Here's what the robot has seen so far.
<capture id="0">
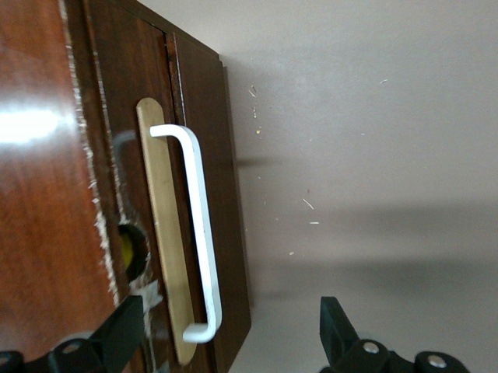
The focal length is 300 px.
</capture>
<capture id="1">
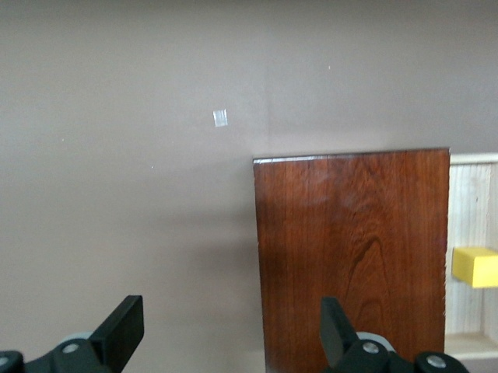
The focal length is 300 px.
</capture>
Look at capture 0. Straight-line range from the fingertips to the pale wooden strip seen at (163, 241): 68 mm.
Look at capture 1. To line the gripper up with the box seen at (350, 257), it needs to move 143 mm to the right.
